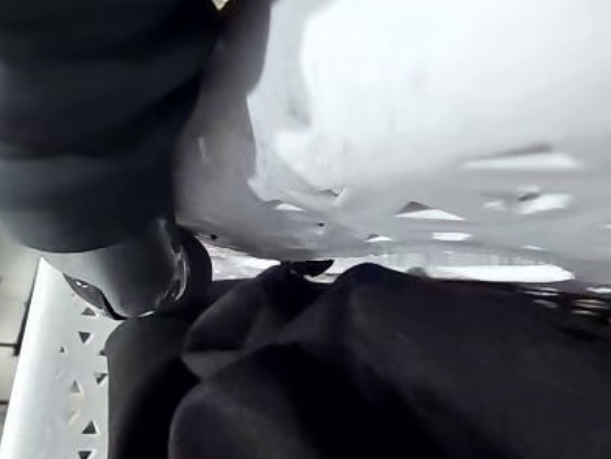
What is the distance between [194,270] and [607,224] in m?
0.073

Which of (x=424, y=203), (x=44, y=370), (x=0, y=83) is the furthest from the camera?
(x=44, y=370)

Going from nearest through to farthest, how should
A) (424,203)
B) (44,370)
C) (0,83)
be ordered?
1. (0,83)
2. (424,203)
3. (44,370)

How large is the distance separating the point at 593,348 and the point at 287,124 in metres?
0.053

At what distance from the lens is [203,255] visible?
9.9 centimetres

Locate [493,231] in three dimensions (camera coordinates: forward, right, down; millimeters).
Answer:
(78, 31, 0)

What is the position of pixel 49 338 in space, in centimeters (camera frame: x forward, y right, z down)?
(17.2, -9.3, 3.9)

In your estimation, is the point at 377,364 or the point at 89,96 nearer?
the point at 89,96

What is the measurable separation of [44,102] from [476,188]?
5.3 centimetres

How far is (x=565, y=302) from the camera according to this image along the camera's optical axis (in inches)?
4.29

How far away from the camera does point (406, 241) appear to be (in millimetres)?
89

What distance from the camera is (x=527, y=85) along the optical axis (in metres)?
0.047

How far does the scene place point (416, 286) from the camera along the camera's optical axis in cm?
8.1

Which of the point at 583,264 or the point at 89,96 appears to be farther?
the point at 583,264

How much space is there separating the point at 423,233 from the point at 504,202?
0.020 m

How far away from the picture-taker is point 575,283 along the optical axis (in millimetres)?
95

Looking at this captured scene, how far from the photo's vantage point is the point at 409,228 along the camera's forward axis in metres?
0.083

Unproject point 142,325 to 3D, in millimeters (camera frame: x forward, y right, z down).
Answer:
(103, -36, 21)

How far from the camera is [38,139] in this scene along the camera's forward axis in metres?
0.054

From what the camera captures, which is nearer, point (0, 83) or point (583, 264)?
point (0, 83)

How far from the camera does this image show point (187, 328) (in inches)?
3.79

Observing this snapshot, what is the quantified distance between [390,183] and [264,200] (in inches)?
0.92
